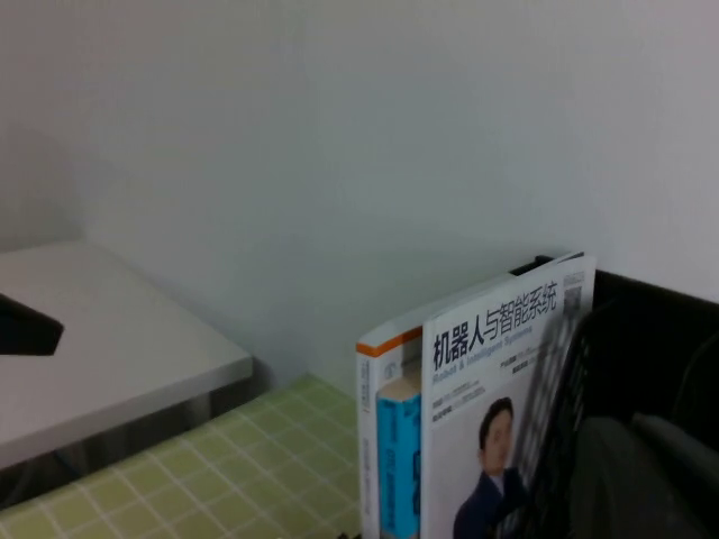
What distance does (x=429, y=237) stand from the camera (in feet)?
2.138

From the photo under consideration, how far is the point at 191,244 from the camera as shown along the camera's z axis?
97.8 centimetres

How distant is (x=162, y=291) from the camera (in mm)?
1080

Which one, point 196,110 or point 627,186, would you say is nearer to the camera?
point 627,186

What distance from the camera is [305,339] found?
84.6 cm

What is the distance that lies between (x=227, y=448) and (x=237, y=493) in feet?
0.238

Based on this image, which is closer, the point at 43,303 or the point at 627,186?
the point at 627,186

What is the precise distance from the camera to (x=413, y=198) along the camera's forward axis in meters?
0.654

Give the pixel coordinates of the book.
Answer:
(501, 416)

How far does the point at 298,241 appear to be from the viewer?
80.1cm

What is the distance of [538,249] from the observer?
569 millimetres

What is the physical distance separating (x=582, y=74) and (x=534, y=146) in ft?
0.217

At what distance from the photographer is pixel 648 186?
1.614ft

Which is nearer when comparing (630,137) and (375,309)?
(630,137)

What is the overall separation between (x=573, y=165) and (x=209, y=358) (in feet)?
1.828

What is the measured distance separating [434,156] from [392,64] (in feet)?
0.307

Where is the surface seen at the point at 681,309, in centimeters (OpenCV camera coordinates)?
(23.2, 2.3, 48.1)

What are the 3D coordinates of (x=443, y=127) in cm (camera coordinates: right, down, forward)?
(8.3, -13.4, 60.5)
